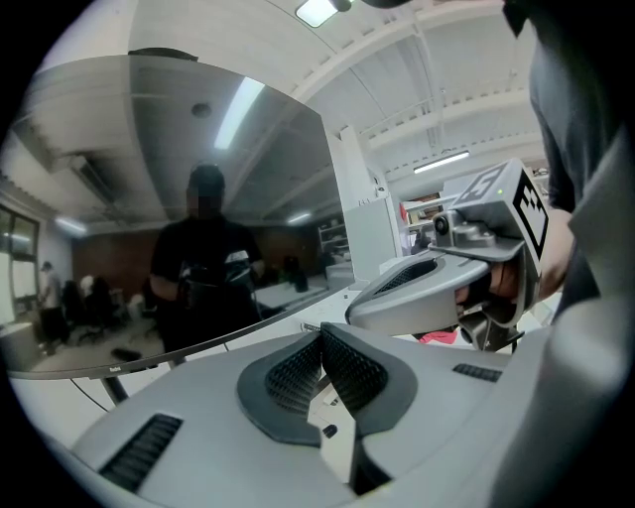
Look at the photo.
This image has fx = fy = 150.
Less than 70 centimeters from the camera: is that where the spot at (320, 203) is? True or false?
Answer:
true
